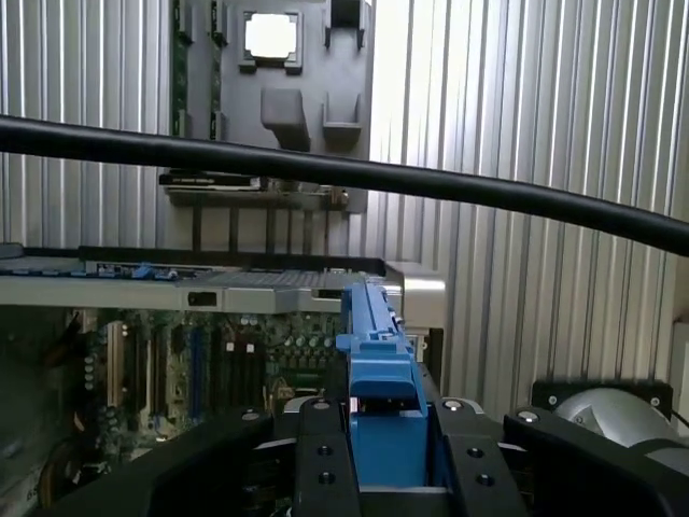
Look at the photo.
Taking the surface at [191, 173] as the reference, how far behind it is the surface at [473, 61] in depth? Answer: ~79 mm.
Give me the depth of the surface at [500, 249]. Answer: ~466 mm.
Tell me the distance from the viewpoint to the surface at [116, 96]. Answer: ~437 mm.
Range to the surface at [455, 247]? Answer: ~464 mm.
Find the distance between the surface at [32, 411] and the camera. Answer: ~374 mm.
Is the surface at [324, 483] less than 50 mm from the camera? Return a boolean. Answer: False
